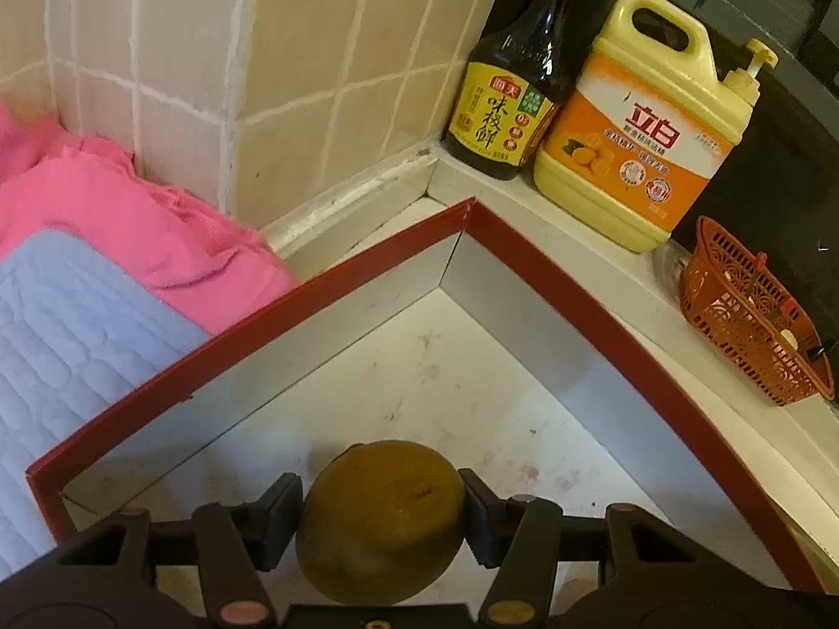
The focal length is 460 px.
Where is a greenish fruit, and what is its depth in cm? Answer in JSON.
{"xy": [381, 524], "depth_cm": 11.8}
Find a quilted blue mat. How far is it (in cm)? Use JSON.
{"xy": [8, 371], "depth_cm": 18.1}
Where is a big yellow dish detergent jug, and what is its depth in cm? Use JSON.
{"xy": [644, 139], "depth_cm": 28.9}
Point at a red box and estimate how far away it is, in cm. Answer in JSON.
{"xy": [570, 300], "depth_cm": 19.7}
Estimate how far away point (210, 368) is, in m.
0.15
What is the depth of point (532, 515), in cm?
9.4
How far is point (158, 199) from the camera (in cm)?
19.8
